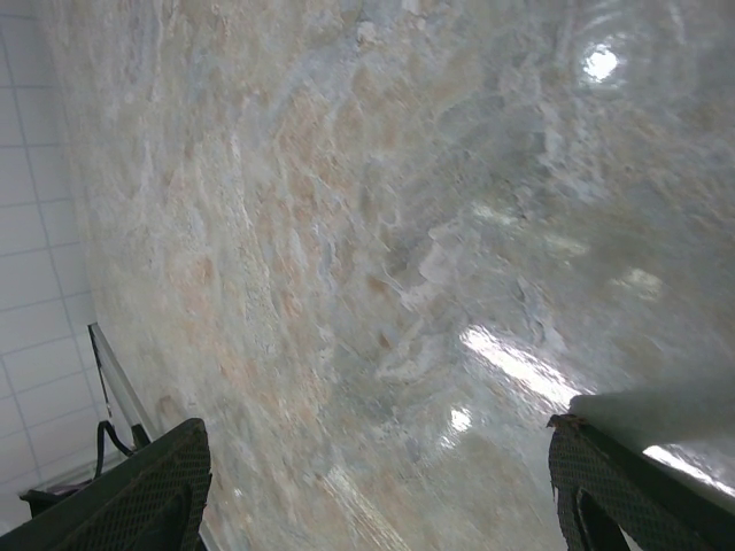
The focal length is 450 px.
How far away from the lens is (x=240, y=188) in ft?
0.603

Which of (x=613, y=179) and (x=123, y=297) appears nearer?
(x=613, y=179)

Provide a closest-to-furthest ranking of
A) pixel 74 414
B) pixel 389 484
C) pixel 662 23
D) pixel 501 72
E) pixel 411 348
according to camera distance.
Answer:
pixel 662 23 → pixel 501 72 → pixel 411 348 → pixel 389 484 → pixel 74 414

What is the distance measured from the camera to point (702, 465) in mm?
77

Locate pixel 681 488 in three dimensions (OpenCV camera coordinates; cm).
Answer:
(4.3, 3.0, 6.3)

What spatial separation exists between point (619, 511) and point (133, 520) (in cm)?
7.4

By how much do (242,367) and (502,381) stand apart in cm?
16.1

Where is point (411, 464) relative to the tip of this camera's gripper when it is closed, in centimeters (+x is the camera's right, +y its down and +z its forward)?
(1.0, 2.4, 4.6)

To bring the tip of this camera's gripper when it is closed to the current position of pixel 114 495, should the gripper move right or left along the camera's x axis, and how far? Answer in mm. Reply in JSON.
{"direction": "left", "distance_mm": 38}

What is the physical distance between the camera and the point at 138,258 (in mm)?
348

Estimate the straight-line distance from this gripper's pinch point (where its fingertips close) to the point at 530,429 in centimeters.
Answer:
3.5

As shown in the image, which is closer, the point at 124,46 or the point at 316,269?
the point at 316,269

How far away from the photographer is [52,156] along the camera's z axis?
556mm

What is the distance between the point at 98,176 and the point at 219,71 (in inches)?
11.07

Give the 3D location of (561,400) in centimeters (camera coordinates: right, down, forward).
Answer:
(4.0, 2.6, 9.5)

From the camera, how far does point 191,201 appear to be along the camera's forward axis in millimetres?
230

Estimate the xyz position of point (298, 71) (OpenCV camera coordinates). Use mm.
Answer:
(-22, -62, 135)

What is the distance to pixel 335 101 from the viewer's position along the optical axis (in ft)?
0.413

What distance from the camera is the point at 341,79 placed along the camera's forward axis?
0.122m

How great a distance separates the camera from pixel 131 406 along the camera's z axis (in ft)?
1.847

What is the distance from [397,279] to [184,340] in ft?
0.749

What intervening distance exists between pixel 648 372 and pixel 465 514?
2.88 inches

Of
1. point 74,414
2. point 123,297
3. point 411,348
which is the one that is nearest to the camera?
point 411,348

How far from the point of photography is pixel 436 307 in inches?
4.56

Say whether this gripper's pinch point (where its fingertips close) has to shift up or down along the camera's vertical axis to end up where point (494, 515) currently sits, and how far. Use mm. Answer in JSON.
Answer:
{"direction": "down", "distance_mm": 28}

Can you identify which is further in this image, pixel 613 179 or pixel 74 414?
pixel 74 414

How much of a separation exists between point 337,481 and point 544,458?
0.350ft
